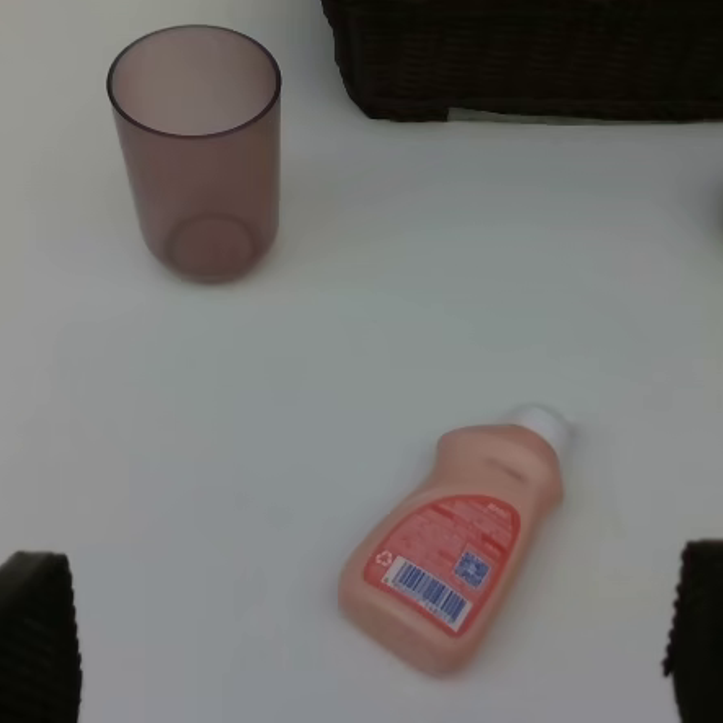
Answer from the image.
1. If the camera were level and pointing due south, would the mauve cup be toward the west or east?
east
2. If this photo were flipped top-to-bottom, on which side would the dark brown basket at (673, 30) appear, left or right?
right
